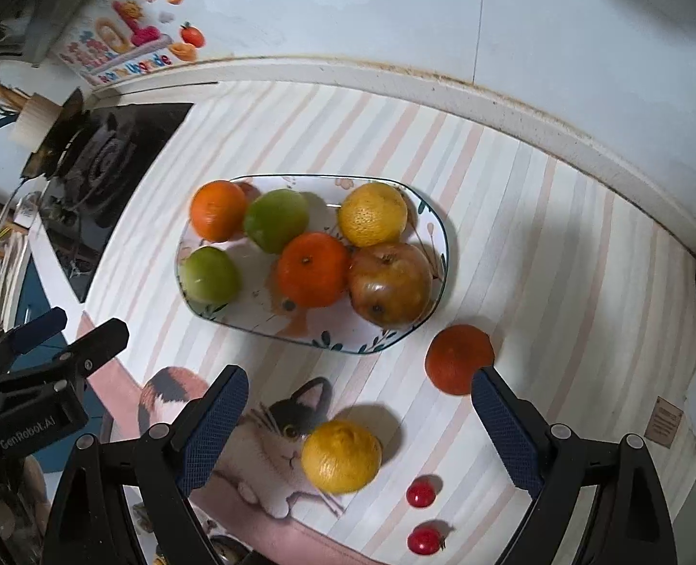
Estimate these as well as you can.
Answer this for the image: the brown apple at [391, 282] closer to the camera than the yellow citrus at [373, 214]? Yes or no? Yes
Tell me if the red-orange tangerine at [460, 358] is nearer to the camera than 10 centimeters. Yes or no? No
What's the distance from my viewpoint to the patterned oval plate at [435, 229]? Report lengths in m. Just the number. 0.244
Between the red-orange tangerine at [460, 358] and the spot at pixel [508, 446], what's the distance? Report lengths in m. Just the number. 0.122
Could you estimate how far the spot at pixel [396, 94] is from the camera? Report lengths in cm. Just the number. 31.4
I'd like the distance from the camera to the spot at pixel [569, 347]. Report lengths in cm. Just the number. 21.7
